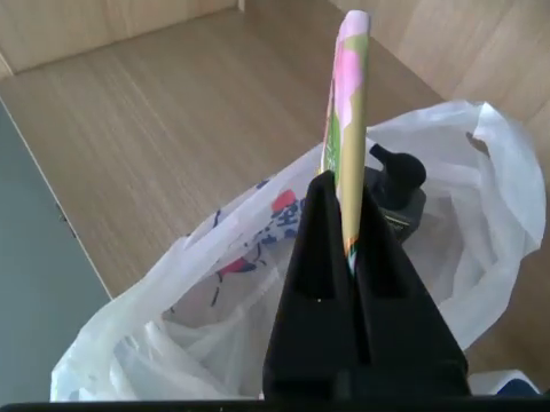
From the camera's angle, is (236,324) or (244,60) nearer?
(236,324)

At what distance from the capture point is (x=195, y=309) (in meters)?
0.339

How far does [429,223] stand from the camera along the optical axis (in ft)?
1.271

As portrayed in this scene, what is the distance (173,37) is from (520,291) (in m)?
0.493

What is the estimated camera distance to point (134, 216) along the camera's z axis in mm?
358

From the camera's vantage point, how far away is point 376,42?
497 mm

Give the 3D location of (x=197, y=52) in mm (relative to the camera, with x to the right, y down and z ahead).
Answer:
(-94, -189, 460)

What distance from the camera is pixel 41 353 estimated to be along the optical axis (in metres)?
0.909

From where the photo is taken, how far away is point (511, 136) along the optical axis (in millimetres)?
247

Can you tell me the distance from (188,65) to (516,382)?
45.2cm

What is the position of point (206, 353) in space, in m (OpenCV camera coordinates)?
(-0.058, 0.125, 0.321)

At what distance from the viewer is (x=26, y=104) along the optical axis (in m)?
0.415

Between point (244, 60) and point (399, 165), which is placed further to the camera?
point (244, 60)

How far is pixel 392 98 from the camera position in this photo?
0.446 m

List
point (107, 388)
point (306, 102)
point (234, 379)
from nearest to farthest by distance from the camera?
1. point (107, 388)
2. point (234, 379)
3. point (306, 102)

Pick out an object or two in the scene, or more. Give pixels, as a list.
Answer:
- packet (347, 103)
- bag (202, 285)

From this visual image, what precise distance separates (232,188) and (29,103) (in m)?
0.243

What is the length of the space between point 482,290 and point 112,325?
0.779 feet
